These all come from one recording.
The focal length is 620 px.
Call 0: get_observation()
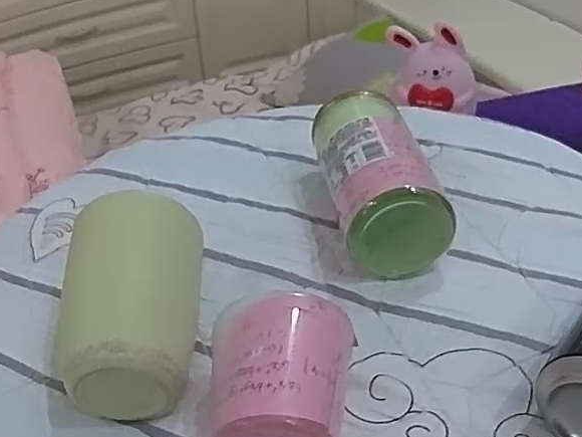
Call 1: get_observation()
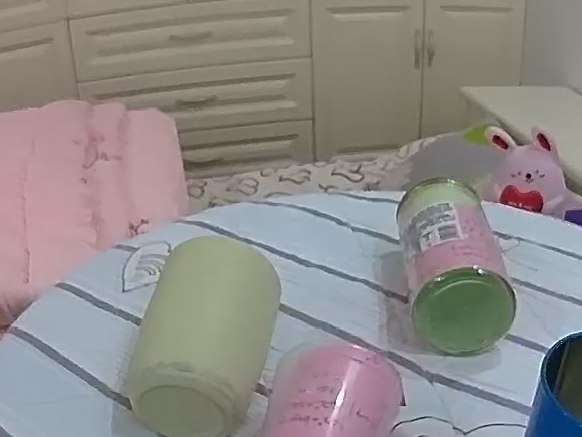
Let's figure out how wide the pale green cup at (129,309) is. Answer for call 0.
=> Maybe 0.071 m.
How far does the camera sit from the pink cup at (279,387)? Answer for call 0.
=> Roughly 0.252 m.
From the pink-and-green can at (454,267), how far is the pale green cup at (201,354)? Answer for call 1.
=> Looks like 0.157 m.
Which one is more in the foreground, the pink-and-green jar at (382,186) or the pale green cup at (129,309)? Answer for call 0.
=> Should be the pale green cup.
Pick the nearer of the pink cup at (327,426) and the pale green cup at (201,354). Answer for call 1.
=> It looks like the pink cup is nearer.
